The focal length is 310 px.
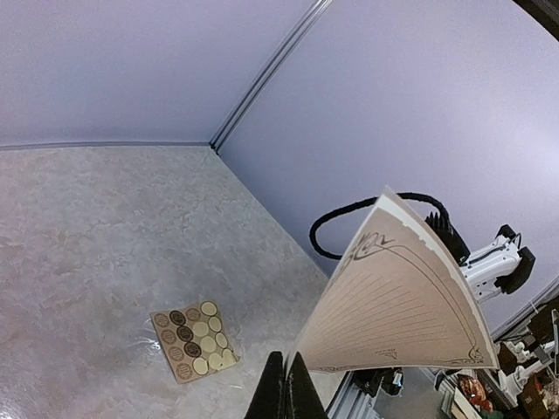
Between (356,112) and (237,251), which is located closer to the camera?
(237,251)

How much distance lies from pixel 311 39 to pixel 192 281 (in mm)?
739

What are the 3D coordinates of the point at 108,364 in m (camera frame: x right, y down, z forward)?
(-0.216, 0.194, 0.314)

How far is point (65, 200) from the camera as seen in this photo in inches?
17.30

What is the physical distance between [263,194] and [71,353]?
74.1 centimetres

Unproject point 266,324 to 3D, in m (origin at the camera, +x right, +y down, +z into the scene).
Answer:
(-0.025, 0.213, 0.551)

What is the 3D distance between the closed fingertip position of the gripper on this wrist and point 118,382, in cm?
33.4

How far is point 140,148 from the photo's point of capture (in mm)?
684

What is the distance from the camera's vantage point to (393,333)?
107 mm

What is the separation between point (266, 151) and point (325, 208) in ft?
0.82

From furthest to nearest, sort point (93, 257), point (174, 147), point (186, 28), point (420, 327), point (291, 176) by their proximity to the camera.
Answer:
point (291, 176)
point (174, 147)
point (186, 28)
point (93, 257)
point (420, 327)

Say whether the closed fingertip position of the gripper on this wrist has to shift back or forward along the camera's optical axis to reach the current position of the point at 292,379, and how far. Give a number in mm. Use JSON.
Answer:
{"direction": "back", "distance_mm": 20}

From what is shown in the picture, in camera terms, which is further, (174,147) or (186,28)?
(174,147)

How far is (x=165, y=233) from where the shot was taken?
554 millimetres

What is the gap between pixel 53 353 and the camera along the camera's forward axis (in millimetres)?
272

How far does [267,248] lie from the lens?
2.417 ft

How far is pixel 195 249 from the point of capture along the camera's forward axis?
57.7 centimetres

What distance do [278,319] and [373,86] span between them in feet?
2.06

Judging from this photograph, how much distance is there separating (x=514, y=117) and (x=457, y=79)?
0.18m

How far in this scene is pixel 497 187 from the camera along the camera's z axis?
648mm

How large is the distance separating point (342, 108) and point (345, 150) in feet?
0.39

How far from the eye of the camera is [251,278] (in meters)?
0.62

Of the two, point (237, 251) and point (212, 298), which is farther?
point (237, 251)

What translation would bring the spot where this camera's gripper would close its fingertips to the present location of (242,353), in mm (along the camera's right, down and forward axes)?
(-63, 183, 370)

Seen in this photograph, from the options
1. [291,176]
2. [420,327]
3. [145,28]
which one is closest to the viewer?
[420,327]

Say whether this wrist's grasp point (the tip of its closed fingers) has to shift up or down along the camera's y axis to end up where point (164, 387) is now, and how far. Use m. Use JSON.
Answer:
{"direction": "down", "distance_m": 0.182}

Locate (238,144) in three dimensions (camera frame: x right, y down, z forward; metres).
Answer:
(-0.135, -0.213, 0.983)
